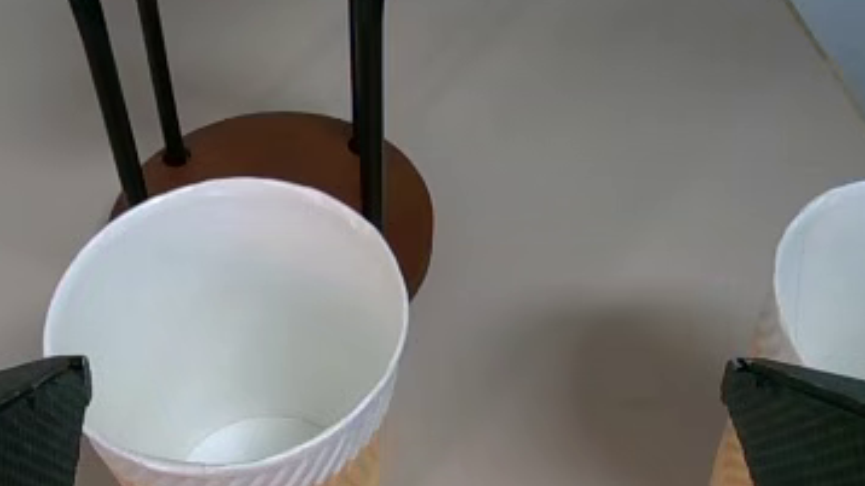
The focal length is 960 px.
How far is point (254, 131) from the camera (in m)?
0.333
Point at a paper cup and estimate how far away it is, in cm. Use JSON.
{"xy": [235, 313], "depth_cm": 23.1}
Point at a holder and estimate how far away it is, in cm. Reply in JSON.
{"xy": [201, 155], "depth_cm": 32.8}
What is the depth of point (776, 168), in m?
0.320
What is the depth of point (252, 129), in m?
0.334
